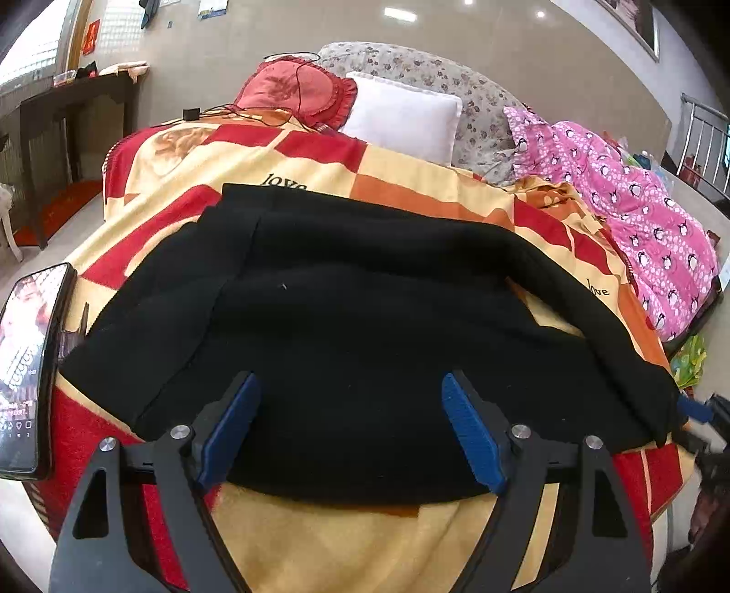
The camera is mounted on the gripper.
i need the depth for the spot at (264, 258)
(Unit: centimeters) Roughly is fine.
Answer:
Close to 17 cm.
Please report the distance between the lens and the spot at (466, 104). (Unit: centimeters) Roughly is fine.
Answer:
79 cm or so.
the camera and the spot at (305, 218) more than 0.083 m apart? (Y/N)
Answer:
Y
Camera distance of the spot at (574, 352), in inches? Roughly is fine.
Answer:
Its depth is about 7 in.
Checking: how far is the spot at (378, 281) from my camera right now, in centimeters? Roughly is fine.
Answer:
About 17 cm from the camera.
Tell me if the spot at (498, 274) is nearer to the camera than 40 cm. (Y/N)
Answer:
Y
